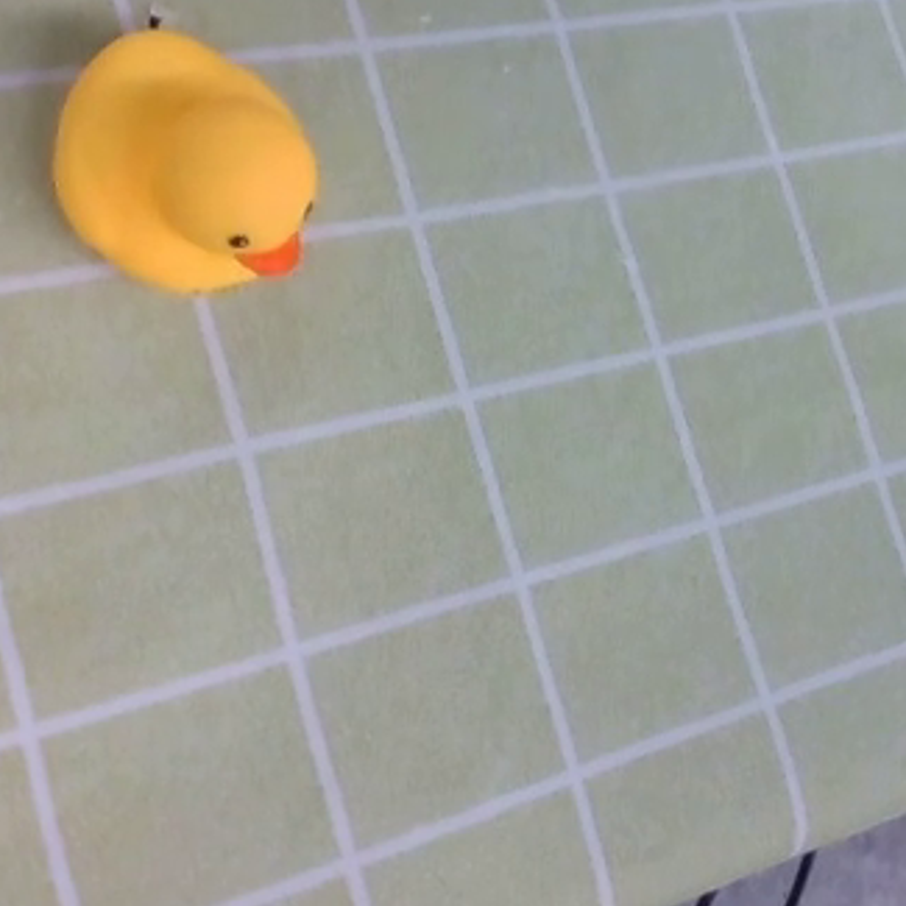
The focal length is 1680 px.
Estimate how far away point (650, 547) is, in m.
0.36
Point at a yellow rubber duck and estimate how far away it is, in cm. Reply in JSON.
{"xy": [182, 174], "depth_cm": 30.1}
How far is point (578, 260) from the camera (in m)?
0.37
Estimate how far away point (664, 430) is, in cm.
37.1
